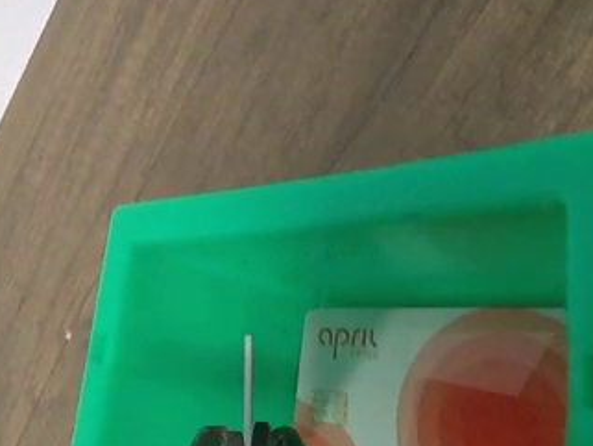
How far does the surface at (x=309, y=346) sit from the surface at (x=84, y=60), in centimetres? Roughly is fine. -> 23 cm
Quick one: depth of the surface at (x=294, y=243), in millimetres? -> 151 mm
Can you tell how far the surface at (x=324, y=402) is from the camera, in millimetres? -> 199 mm
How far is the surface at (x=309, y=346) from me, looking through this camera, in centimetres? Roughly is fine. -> 21 cm
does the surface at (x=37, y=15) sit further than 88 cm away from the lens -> No
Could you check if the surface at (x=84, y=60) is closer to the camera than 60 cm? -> Yes
